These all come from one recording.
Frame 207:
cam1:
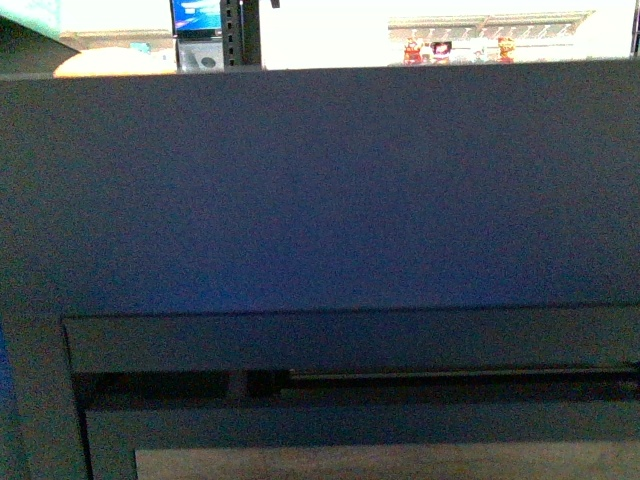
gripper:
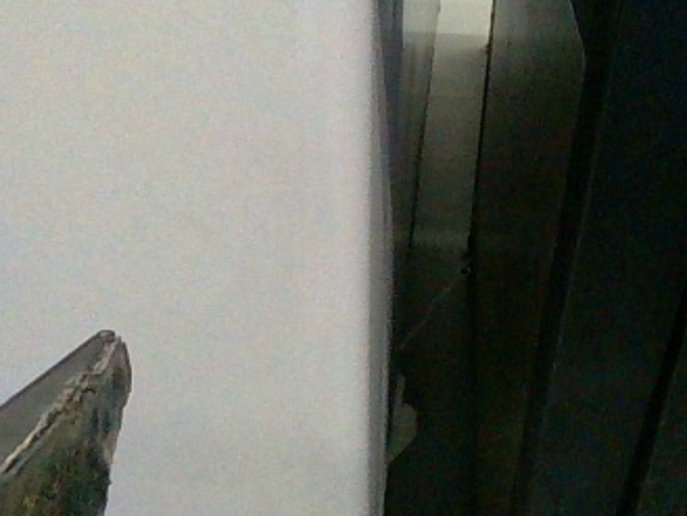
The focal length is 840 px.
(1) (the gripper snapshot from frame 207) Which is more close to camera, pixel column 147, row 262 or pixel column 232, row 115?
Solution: pixel column 232, row 115
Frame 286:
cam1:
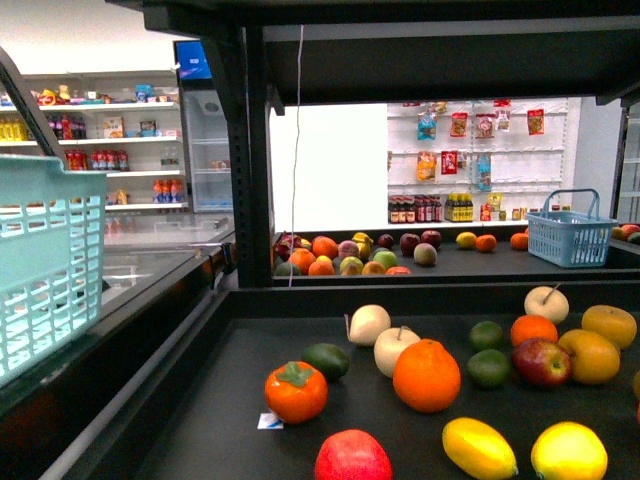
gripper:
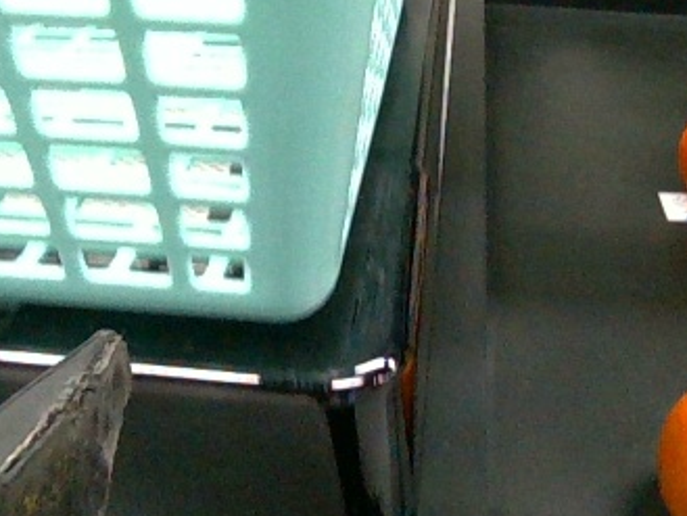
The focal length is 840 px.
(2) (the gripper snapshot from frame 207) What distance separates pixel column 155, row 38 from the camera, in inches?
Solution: 9.3
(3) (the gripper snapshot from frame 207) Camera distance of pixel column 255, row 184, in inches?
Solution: 10.3
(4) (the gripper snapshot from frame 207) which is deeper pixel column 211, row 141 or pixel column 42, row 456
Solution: pixel column 211, row 141
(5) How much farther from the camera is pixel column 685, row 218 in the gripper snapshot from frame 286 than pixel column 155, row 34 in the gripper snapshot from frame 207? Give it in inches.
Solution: 12.6
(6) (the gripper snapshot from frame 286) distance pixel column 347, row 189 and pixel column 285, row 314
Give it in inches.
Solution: 1.4
